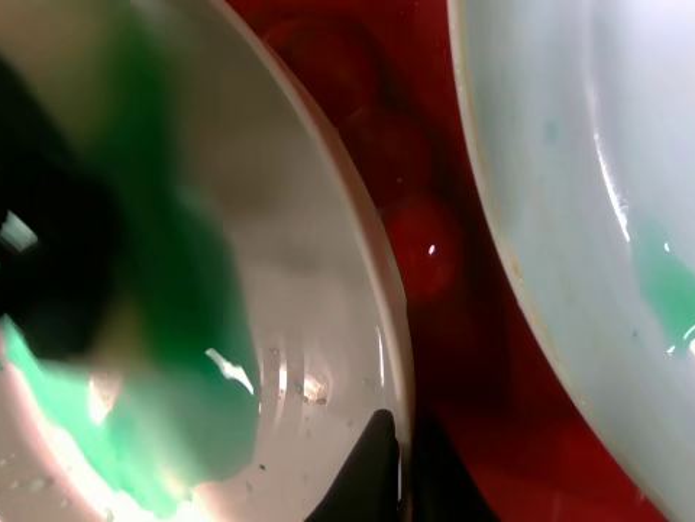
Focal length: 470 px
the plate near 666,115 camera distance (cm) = 6.9
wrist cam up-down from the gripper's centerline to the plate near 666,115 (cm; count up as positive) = 6.2
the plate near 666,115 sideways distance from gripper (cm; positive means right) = 3.9
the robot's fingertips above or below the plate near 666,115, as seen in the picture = below
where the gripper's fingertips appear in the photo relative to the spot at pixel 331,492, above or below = above
